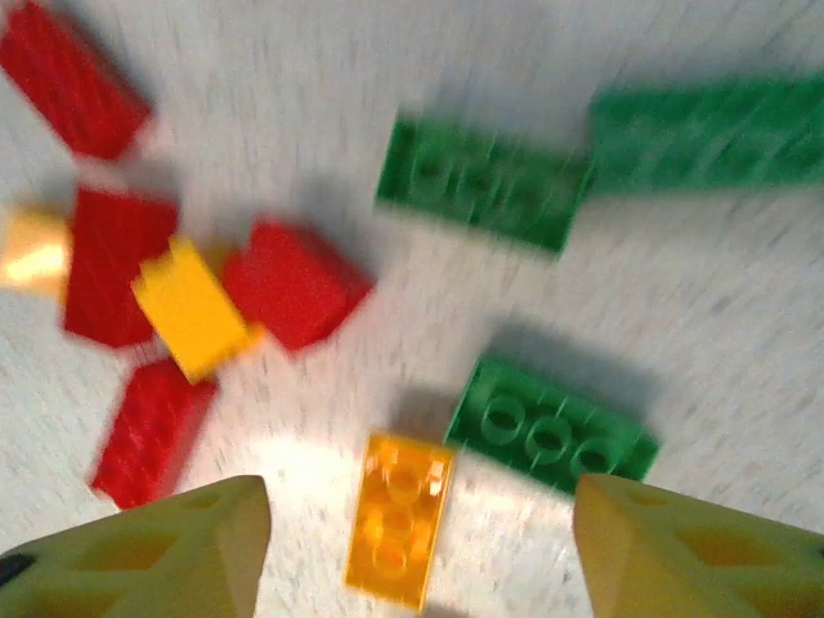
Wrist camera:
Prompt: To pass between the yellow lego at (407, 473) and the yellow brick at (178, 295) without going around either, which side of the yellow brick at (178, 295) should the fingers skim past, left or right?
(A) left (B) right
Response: B

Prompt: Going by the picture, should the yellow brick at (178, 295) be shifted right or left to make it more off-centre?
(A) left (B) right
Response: A

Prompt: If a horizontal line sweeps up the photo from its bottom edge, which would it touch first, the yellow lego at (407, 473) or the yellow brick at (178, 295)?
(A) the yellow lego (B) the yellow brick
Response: A

